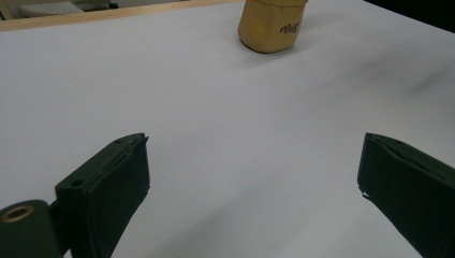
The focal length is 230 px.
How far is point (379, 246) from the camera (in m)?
0.144
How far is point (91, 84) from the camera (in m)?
0.228
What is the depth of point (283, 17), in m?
0.280
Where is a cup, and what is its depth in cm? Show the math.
Position in the image: (270, 20)
Opposite edges: (238, 26), (299, 26)
Apparent size = 299 - 238 = 61 px
Real size ≈ 8.0 cm
Distance from the camera = focal length × real size / apparent size = 230 × 8.0 / 61 = 30.2 cm
